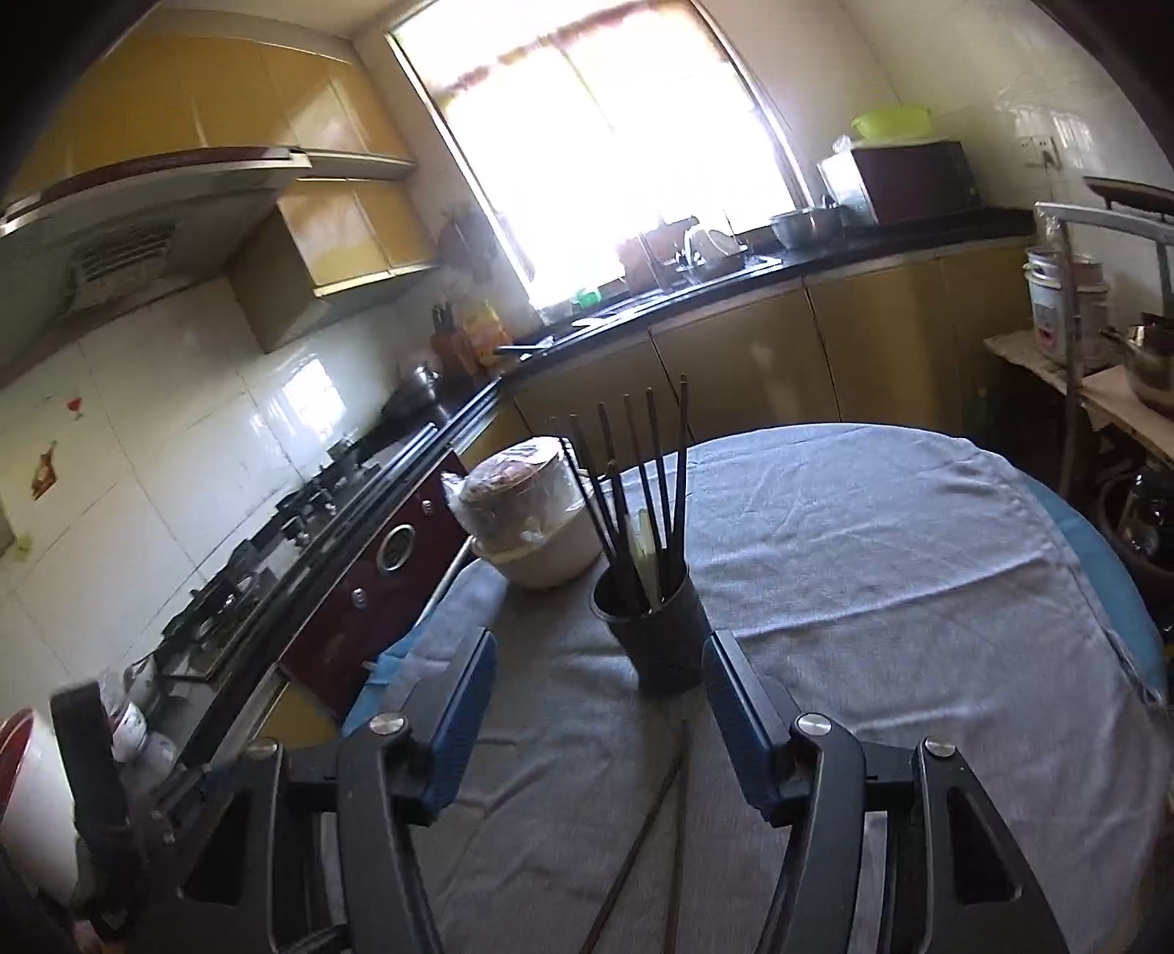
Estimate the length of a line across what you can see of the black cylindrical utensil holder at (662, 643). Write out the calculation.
True span ≈ 7.0 cm
Opposite edges: (618, 640), (702, 605)
Span in pixels = √((702 − 618)² + (640 − 605)²) = 91 px
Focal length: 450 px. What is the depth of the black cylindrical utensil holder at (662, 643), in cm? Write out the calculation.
Depth = focal length × true span ÷ span in pixels = 450 × 7.0 ÷ 91 = 34.6 cm
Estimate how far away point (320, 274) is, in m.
0.933
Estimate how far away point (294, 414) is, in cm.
113.2
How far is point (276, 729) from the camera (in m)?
0.420
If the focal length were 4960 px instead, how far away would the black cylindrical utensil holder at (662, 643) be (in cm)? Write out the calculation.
Depth = focal length × true span ÷ span in pixels = 4960 × 7.0 ÷ 91 = 381.5 cm
